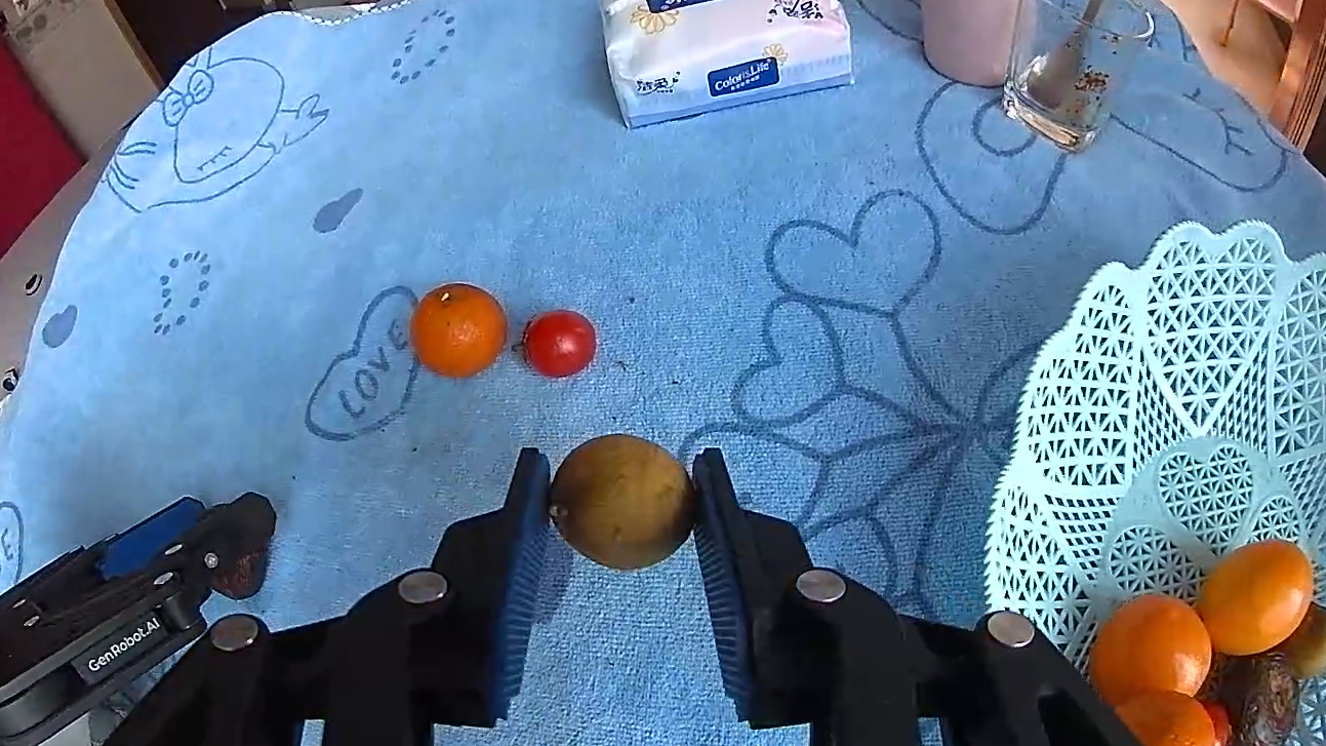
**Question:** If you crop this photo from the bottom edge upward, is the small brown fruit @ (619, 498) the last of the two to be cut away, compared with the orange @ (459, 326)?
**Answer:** no

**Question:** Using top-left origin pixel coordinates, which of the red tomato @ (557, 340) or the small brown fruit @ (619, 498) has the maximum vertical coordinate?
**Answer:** the small brown fruit

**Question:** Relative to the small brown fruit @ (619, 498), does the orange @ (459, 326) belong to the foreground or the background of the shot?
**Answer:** the background

